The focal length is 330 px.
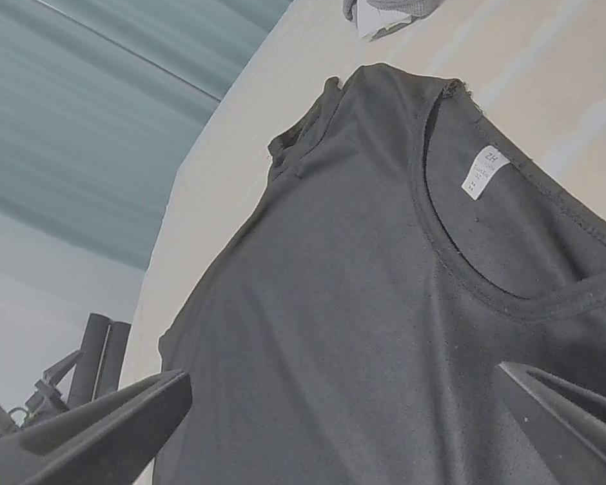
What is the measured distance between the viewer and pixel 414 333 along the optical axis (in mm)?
180

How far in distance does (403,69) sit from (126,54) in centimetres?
167.0

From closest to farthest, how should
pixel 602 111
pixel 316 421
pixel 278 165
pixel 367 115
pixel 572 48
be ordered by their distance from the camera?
pixel 602 111 < pixel 572 48 < pixel 316 421 < pixel 367 115 < pixel 278 165

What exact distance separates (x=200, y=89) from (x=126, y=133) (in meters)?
0.53

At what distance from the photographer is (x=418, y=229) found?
0.651ft

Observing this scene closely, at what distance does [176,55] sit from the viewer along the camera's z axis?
1.43m

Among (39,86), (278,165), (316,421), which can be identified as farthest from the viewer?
(39,86)

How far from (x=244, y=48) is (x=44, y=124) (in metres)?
1.29

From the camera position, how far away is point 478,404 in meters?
0.14

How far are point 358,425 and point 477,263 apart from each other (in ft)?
0.39

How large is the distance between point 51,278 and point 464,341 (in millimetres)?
2728

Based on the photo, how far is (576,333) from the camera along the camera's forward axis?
0.11m

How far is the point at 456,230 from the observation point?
17.9 centimetres

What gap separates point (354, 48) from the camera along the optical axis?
0.40m

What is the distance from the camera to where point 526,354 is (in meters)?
0.13

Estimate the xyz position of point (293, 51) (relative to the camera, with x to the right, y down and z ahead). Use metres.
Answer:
(-0.028, -0.425, 0.676)

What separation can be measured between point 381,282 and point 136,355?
32.52 inches

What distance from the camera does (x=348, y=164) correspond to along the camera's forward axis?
285 mm

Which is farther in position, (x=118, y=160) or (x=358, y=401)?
(x=118, y=160)

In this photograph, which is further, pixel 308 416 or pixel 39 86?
pixel 39 86

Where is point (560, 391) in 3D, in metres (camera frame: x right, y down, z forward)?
(0.063, 0.039, 0.066)

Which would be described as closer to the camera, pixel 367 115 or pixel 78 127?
pixel 367 115

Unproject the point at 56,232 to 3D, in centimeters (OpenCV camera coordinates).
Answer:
(-186.7, -3.7, 221.8)
